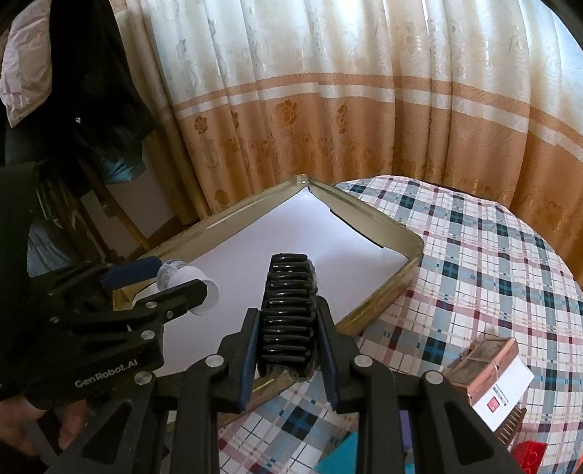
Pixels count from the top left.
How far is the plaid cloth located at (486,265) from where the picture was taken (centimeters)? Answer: About 22.5 cm
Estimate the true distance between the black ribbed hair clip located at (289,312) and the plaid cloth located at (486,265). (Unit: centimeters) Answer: About 27.2 cm
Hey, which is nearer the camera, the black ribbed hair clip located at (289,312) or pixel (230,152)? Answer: The black ribbed hair clip located at (289,312)
